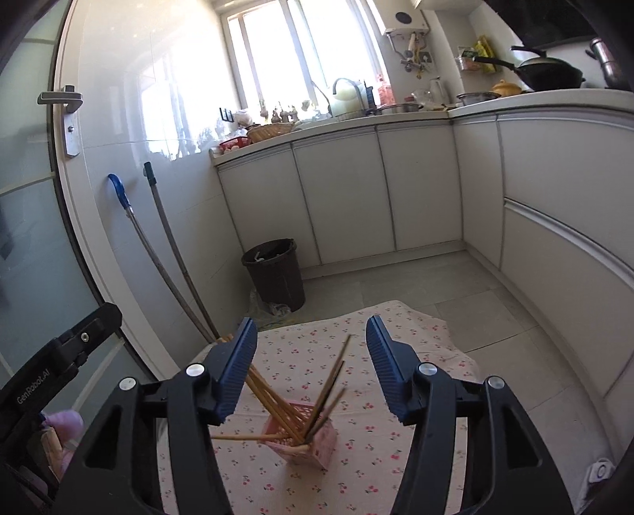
The distance from the camera to the brown bin at (277, 273) comes out to 40.4 inches.
From the lens, the cherry-print cloth at (364, 460) is about 10.4 inches away.
The spot at (266, 126) sits deeper in the scene than the spot at (118, 189), by 24.6 inches.
In camera coordinates, the spot at (449, 123) has a depth of 36.1 inches.
From the viewpoint of this photo, the spot at (493, 348) is 24.2 inches away.
